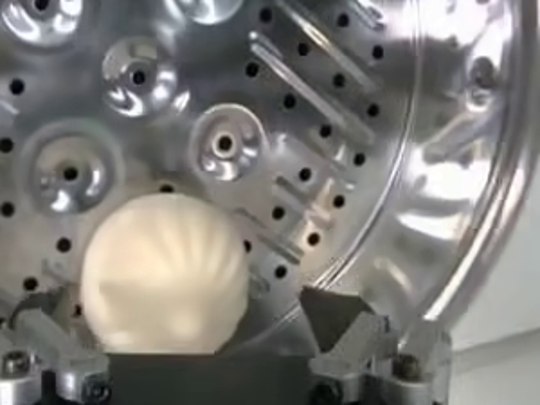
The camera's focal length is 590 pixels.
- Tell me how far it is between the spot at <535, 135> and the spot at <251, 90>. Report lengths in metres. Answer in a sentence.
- Measured in 3D, the distance from the spot at <535, 135> to the spot at <251, 90> is 0.117 metres.
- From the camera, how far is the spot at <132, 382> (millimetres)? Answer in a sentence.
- The camera sees the spot at <132, 382> at a depth of 155 millimetres.
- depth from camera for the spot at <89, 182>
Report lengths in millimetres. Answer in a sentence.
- Along the camera's viewing axis, the spot at <89, 182> is 253 millimetres out.
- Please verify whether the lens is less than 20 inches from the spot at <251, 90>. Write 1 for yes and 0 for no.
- 1
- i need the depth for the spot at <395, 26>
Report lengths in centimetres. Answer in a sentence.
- The estimated depth of the spot at <395, 26> from the camera is 29.6 centimetres.
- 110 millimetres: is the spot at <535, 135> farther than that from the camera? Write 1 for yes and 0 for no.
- 1
